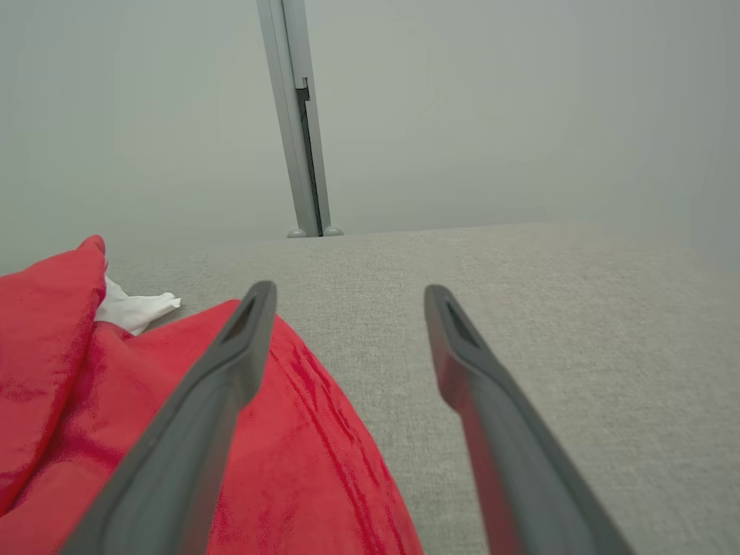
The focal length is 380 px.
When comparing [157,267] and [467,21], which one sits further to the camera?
[467,21]

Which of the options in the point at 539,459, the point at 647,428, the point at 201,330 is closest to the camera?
the point at 539,459

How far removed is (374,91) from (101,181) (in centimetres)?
52.3

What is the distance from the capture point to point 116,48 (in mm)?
553

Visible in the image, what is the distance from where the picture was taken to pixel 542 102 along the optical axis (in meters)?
0.586

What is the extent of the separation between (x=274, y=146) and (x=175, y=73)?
186 mm

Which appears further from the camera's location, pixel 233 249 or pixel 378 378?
pixel 233 249

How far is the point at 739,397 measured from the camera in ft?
0.667

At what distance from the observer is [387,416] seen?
7.94 inches

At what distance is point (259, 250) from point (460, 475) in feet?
0.960

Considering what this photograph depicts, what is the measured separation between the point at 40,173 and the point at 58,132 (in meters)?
0.100

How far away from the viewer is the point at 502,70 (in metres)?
0.564

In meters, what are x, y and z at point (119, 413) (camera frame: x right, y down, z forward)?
(-0.129, 0.070, 0.186)

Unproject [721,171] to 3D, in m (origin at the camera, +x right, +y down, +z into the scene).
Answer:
(0.592, -0.179, 0.630)

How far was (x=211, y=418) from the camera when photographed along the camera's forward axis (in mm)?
66

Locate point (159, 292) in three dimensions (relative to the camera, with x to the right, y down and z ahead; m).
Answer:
(-0.185, 0.013, 0.322)

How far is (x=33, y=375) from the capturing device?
18.6cm

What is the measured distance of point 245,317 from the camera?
0.090 metres

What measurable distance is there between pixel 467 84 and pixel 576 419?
1.742 feet

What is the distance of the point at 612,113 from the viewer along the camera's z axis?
1.935 ft

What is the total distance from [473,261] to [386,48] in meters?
0.396

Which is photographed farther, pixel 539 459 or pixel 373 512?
pixel 373 512

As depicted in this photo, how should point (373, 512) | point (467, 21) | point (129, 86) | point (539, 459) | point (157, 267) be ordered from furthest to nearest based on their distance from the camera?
point (129, 86)
point (467, 21)
point (157, 267)
point (373, 512)
point (539, 459)
